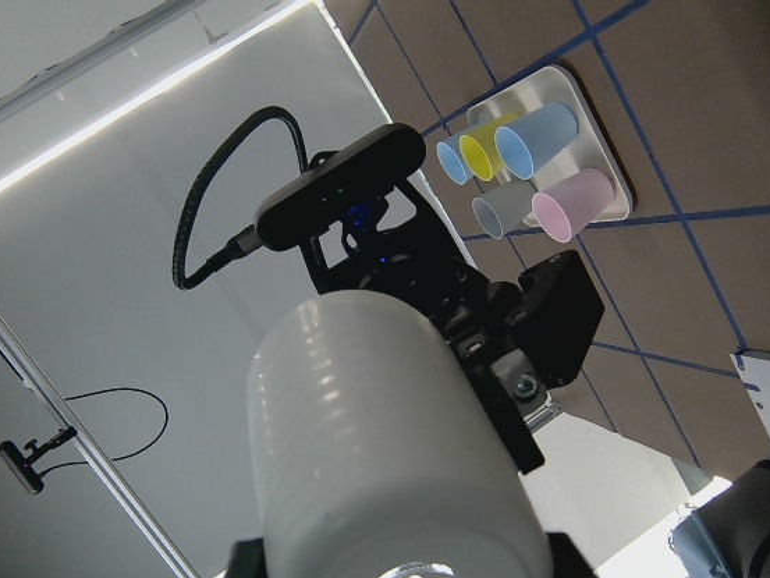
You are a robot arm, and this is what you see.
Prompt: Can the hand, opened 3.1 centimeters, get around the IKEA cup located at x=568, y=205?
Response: No.

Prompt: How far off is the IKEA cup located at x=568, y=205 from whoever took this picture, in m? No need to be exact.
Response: 0.82 meters.

